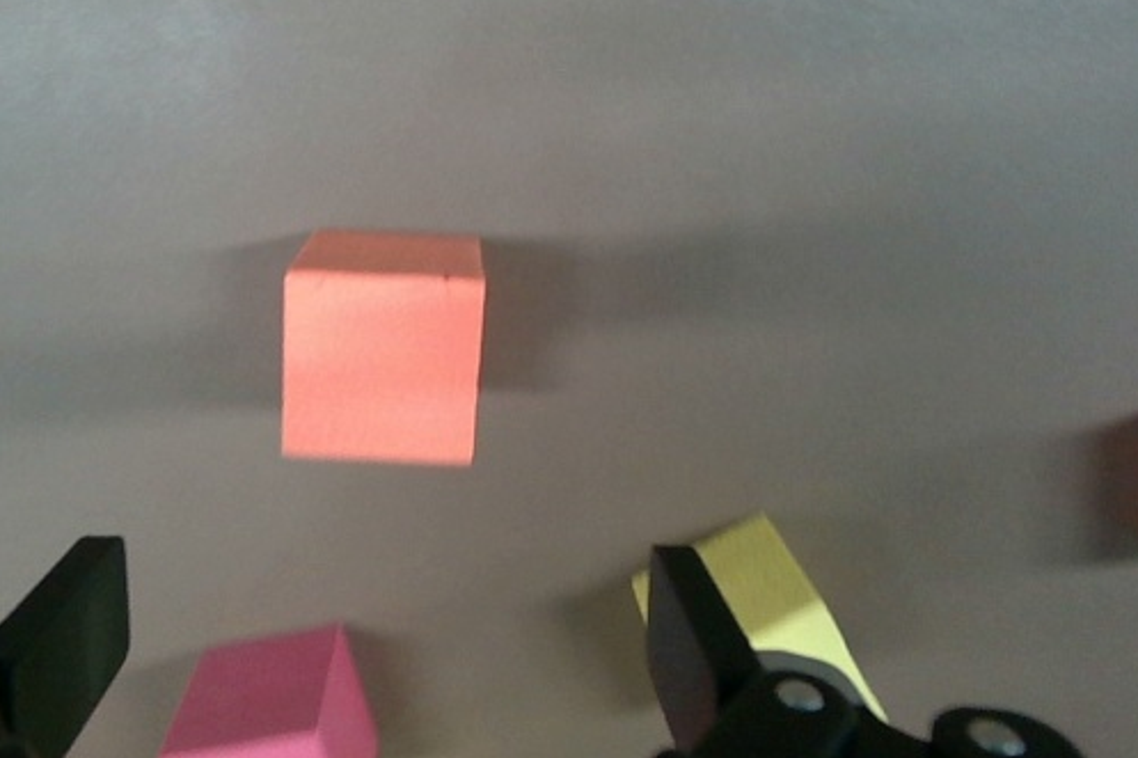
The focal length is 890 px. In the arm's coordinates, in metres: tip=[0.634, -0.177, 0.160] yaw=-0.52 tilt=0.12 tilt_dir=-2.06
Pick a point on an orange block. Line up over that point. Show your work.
Orange block: pixel (383, 346)
Spot straight below the gripper: (409, 384)
Error right in the picture ≈ -0.008 m
Error up in the picture ≈ 0.013 m
Picture right, in the arm's axes = (cos(yaw), sin(yaw)) = (cos(-0.52), sin(-0.52)) = (0.868, -0.497)
Picture up, in the arm's axes = (-sin(yaw), cos(yaw)) = (0.497, 0.868)
Move = error right * picture right + error up * picture up = -0.008 * (0.868, -0.497) + 0.013 * (0.497, 0.868) = (0.000, 0.015) m
Target = tip + move = (0.634, -0.177) + (0.000, 0.015) = (0.634, -0.162) m
Distance to move = sqrt(0.000^2 + 0.015^2) = 0.015 m
Lined up before the move (within 0.02 m)? 0.015 < 0.02, so yes
